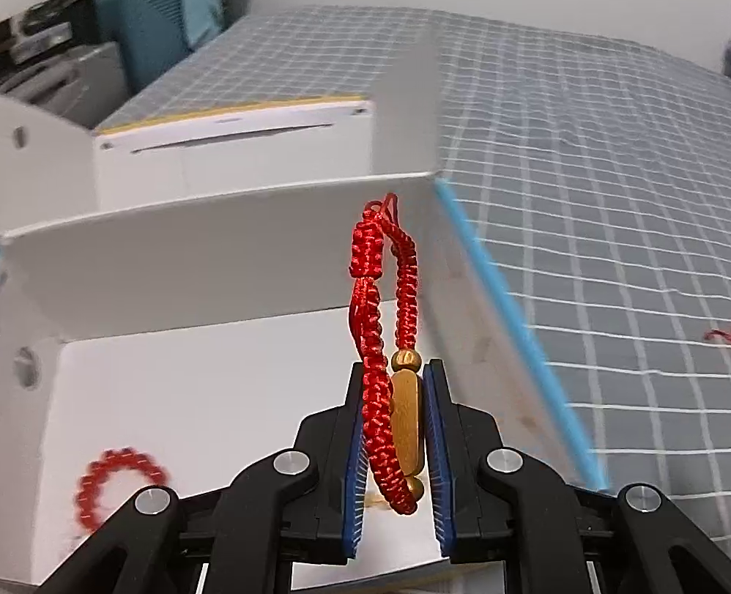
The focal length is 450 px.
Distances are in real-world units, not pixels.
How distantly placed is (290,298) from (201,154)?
244mm

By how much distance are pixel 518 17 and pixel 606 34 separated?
25.3 cm

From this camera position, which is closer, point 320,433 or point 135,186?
point 320,433

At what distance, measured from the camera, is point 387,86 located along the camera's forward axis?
0.43 m

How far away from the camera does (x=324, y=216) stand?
30.4cm

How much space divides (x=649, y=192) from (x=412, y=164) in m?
0.40

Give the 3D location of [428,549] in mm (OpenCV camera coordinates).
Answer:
(35, 151, 237)

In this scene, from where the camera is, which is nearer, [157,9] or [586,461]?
[586,461]

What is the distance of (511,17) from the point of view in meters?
0.99

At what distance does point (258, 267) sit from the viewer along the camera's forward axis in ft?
1.07

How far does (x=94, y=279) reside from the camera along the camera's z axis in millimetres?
298

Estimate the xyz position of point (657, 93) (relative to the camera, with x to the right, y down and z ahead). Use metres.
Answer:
(0.658, -0.456, 0.787)

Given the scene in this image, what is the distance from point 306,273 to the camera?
0.34 m

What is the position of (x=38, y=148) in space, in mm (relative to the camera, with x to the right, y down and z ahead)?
(-304, -129, 317)

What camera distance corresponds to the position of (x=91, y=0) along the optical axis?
70.3cm

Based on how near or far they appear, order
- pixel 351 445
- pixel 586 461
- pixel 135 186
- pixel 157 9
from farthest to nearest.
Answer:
pixel 157 9 > pixel 135 186 > pixel 586 461 > pixel 351 445

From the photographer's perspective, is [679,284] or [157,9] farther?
[157,9]

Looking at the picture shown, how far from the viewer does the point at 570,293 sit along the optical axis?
0.39 metres

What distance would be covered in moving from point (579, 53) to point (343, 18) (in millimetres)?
605

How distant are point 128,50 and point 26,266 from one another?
78.7cm

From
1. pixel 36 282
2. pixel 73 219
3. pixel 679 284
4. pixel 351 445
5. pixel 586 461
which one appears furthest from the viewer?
pixel 679 284

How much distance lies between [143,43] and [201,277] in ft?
2.73

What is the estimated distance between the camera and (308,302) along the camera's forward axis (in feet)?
1.18
